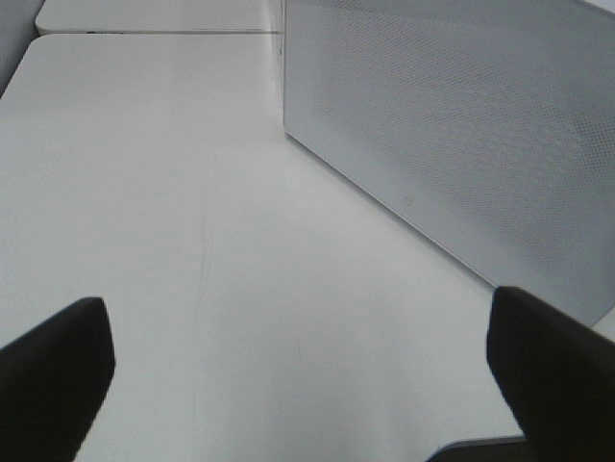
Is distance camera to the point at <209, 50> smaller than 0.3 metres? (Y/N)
N
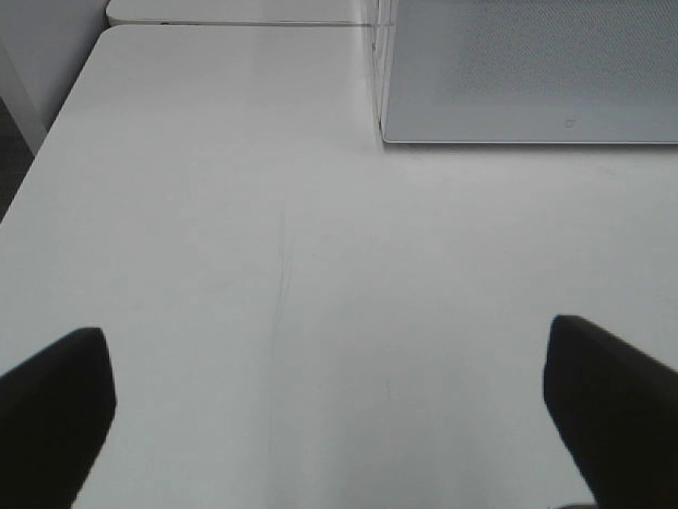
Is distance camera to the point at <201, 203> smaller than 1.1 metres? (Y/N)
Y
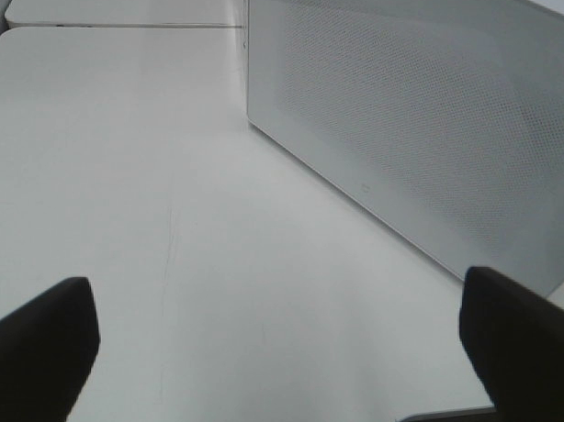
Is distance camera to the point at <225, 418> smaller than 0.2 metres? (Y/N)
N
